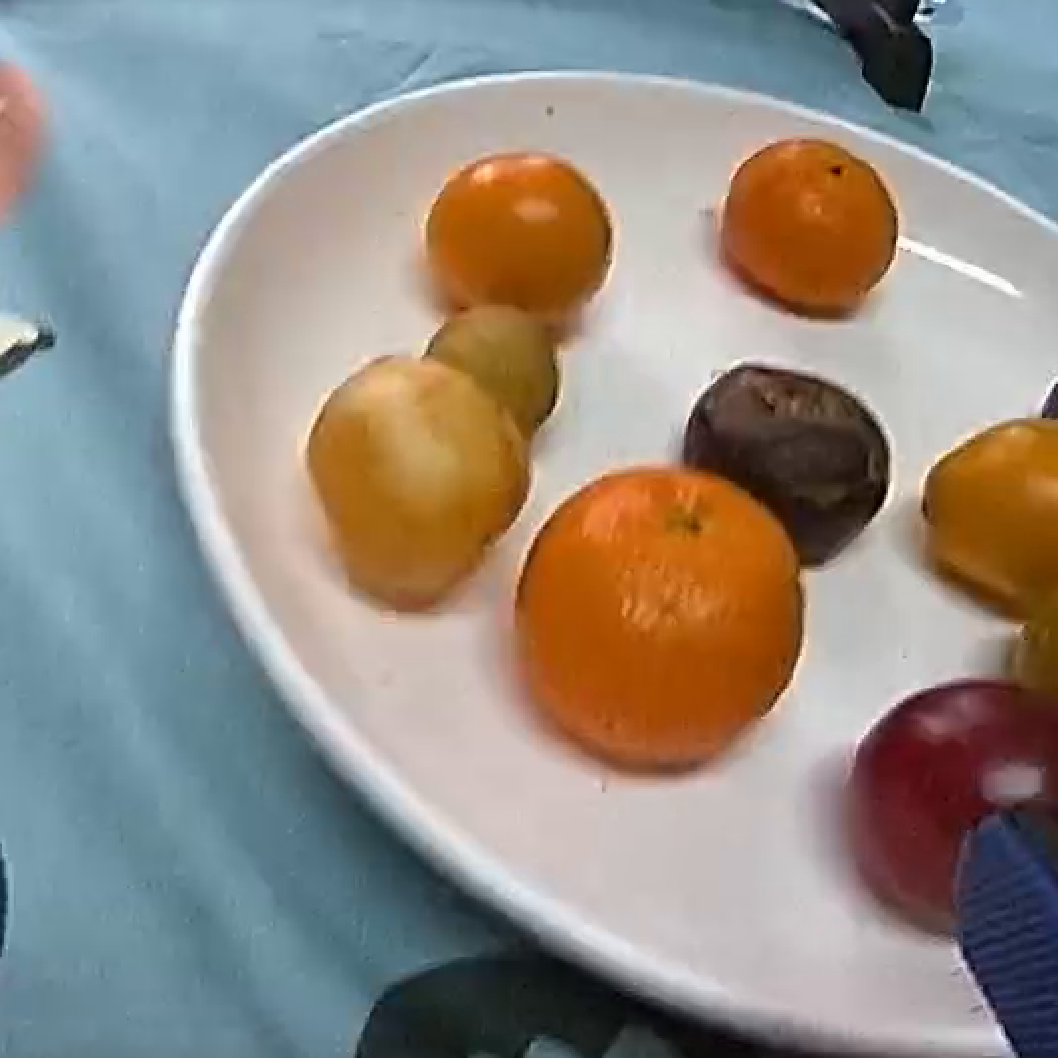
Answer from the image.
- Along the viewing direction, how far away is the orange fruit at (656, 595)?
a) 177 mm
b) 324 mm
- a
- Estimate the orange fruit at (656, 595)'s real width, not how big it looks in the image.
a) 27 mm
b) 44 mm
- b
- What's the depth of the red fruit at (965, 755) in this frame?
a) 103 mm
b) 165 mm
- b
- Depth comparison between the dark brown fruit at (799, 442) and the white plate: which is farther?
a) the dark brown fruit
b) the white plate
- a
